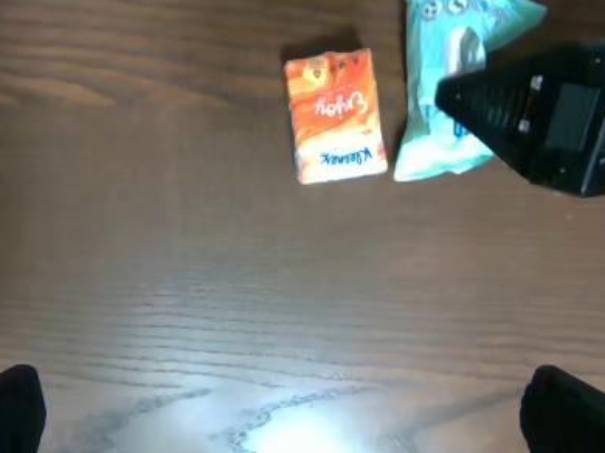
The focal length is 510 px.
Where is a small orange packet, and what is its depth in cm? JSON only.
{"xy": [331, 78], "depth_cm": 29.5}
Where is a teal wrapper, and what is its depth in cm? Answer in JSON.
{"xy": [469, 19], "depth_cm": 28.5}
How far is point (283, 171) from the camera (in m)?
0.32
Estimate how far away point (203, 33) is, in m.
0.32
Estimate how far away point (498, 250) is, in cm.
33.2
